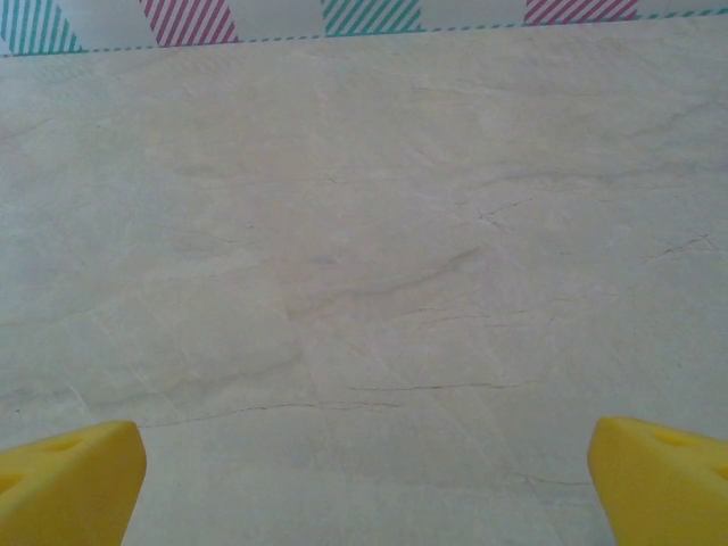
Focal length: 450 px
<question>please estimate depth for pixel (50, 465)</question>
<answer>71 mm</answer>
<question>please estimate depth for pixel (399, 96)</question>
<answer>308 mm</answer>
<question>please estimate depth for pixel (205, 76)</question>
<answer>365 mm</answer>
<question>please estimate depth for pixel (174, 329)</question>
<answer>203 mm</answer>
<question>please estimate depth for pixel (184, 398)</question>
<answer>180 mm</answer>
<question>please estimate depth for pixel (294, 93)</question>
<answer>328 mm</answer>
